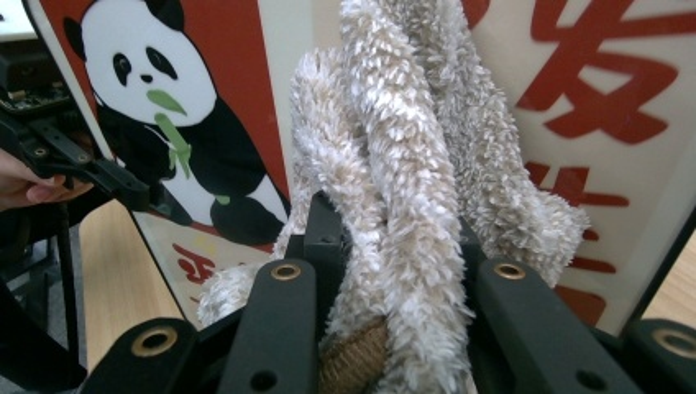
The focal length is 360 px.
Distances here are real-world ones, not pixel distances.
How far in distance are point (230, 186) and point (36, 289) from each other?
154.5cm

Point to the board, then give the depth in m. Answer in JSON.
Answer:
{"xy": [593, 74], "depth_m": 0.099}

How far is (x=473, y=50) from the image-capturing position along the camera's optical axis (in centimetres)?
8.7

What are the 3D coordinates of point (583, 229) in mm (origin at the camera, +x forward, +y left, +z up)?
(101, -67, -9)

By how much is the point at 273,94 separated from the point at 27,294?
1628 millimetres

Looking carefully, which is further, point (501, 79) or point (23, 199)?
point (23, 199)

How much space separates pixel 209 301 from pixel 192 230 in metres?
0.160

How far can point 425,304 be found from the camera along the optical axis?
69mm

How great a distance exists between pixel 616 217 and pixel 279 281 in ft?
0.366

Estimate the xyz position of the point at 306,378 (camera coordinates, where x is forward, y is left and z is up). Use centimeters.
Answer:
(4.8, 0.5, -2.5)

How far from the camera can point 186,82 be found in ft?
0.551

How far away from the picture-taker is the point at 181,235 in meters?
0.248

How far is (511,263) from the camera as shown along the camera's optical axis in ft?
0.245

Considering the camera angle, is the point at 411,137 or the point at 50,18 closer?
the point at 411,137

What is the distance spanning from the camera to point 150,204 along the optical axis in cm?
24.3

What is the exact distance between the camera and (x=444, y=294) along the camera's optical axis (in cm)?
7.0

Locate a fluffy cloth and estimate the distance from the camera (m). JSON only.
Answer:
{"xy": [394, 164], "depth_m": 0.079}

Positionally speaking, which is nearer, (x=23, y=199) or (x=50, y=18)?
(x=50, y=18)

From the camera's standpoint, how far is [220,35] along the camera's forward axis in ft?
0.475
